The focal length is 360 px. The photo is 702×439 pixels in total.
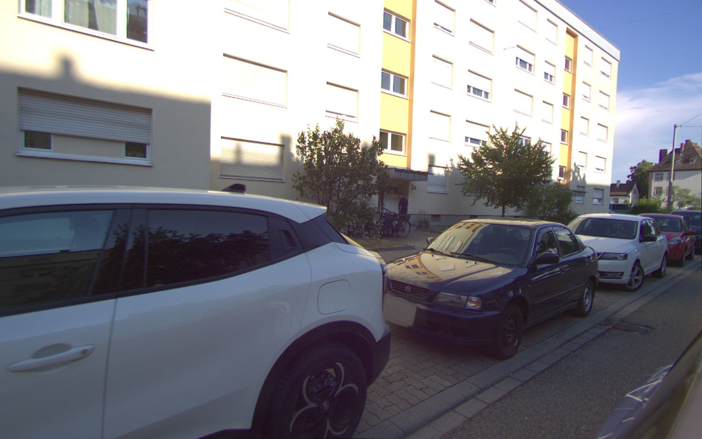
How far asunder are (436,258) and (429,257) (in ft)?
0.31

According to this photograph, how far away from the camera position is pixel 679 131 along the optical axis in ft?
122

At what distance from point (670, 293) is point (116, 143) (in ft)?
40.3

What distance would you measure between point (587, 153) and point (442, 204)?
19113 millimetres

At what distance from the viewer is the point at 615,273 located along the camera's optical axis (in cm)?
687

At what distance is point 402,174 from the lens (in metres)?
16.2

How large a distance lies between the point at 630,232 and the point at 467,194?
12.6m

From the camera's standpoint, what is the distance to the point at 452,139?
19.8 m

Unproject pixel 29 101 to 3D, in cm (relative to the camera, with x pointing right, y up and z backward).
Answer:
(-682, 235, -781)

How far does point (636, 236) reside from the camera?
24.5 ft

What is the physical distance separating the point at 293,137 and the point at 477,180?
29.1 feet

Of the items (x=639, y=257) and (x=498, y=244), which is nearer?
(x=498, y=244)

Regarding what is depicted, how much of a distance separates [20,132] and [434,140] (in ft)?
53.5

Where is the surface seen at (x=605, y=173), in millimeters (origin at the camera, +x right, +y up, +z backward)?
(23382, 3575, -32745)

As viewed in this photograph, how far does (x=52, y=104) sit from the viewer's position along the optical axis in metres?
8.04

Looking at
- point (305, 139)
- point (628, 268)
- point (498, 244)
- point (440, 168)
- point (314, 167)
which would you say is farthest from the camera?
point (440, 168)

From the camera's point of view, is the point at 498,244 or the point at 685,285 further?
the point at 685,285

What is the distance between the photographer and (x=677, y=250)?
34.3ft

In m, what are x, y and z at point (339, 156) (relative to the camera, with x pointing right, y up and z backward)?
(-0.26, 2.02, -12.88)

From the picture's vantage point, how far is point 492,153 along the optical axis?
16627 mm

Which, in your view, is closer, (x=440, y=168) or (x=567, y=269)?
(x=567, y=269)

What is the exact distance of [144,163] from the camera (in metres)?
8.94

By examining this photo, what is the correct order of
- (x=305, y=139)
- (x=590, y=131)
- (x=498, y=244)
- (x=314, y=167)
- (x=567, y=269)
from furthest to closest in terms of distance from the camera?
(x=590, y=131) → (x=314, y=167) → (x=305, y=139) → (x=498, y=244) → (x=567, y=269)
